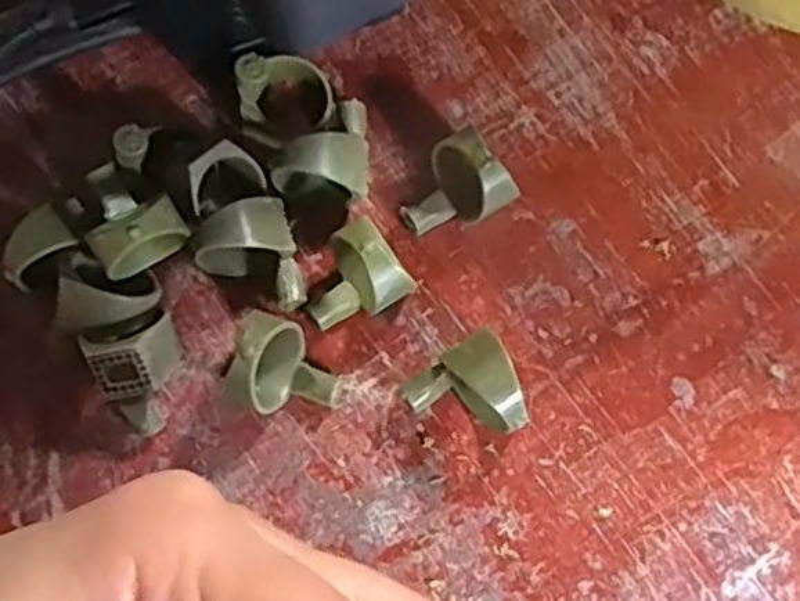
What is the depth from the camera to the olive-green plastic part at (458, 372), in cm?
21.8
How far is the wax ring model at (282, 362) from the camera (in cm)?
21.6
